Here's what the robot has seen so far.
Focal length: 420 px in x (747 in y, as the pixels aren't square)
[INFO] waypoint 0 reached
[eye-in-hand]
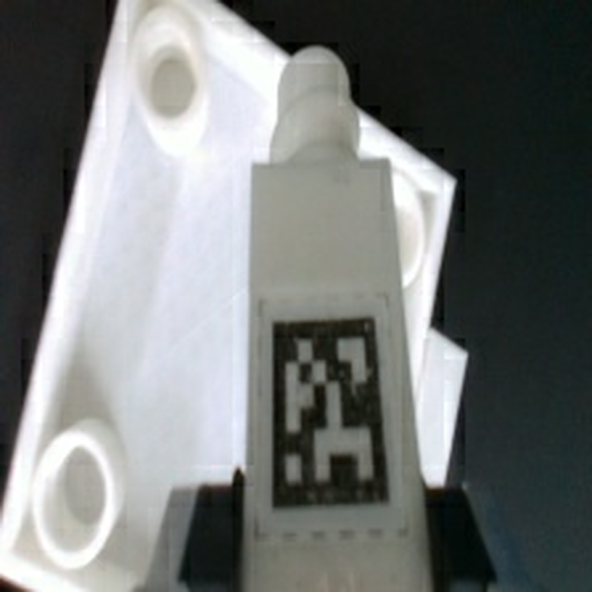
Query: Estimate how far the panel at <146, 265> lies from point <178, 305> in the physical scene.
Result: I'd say 1.9 centimeters.
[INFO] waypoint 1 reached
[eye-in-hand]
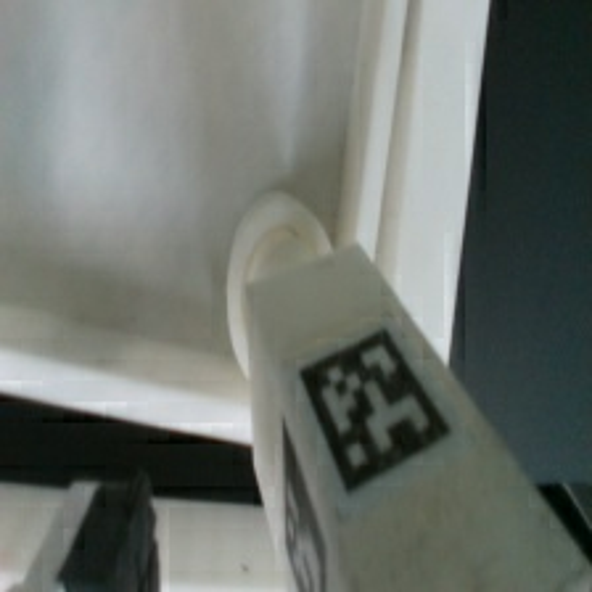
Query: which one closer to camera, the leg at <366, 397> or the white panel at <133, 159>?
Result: The leg is closer to the camera.
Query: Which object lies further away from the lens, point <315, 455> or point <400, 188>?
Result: point <400, 188>
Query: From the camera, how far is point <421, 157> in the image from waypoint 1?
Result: It's 12.2 centimeters away.
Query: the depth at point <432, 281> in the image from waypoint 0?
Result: Around 23.3 centimeters.
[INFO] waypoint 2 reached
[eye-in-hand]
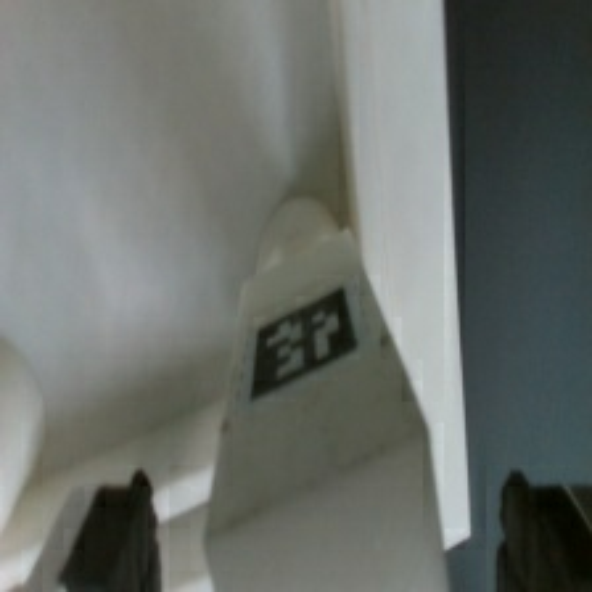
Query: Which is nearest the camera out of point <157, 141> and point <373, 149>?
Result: It looks like point <373, 149> is nearer.
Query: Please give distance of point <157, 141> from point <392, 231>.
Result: Best guess: 7.8 centimeters.
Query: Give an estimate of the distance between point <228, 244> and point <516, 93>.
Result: 10.5 centimeters or so.
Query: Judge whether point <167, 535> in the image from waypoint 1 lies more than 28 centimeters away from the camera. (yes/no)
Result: No.
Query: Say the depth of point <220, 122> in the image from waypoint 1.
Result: Close to 13.6 centimeters.
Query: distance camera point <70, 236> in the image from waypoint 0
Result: Approximately 18.2 centimeters.
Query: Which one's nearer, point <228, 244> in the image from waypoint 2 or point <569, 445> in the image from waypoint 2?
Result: Point <228, 244> in the image from waypoint 2 is the nearer one.
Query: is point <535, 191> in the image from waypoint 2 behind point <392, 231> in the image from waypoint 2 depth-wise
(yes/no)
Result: Yes.
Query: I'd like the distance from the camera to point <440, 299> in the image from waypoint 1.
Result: Maybe 12.7 centimeters.
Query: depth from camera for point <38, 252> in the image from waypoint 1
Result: 13.2 centimeters.
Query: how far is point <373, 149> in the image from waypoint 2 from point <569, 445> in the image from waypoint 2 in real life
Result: Somewhere around 12.6 centimeters.
